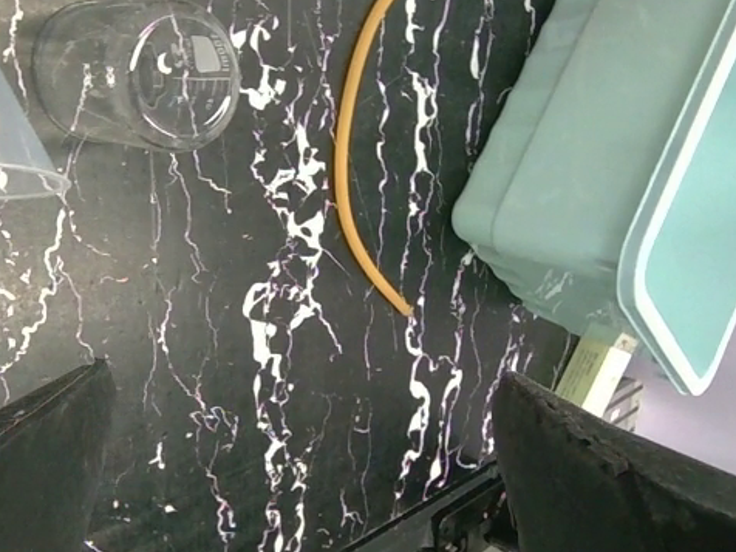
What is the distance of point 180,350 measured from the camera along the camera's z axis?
13.26 inches

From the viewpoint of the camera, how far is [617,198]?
15.22 inches

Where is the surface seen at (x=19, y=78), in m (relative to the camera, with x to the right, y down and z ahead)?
(-0.137, -0.078, 0.252)

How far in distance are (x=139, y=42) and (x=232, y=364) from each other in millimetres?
194

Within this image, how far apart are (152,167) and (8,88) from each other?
0.273ft

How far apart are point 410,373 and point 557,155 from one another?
0.18 m

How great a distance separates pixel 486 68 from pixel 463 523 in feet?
1.23

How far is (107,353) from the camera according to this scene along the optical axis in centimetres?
30.6

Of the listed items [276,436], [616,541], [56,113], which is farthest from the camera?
[276,436]

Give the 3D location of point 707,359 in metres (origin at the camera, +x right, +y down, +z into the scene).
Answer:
(0.248, 0.062, 0.511)

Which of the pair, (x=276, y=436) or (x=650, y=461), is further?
(x=276, y=436)

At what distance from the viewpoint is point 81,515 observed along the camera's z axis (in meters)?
0.12

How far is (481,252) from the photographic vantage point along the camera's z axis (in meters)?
0.49

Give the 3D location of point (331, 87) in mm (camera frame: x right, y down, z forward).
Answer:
(-21, -104, 372)

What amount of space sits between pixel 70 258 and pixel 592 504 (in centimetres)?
24.9

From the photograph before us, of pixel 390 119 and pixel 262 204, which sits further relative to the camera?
pixel 390 119

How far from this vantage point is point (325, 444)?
0.44 meters

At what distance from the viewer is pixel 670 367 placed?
0.45 m

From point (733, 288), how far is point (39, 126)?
1.610 feet

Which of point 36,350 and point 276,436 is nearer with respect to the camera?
point 36,350

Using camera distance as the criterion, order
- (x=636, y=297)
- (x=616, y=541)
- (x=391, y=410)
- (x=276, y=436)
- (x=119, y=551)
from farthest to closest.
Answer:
(x=391, y=410), (x=276, y=436), (x=636, y=297), (x=119, y=551), (x=616, y=541)

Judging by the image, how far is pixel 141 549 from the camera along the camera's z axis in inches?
13.61

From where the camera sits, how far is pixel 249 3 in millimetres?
322
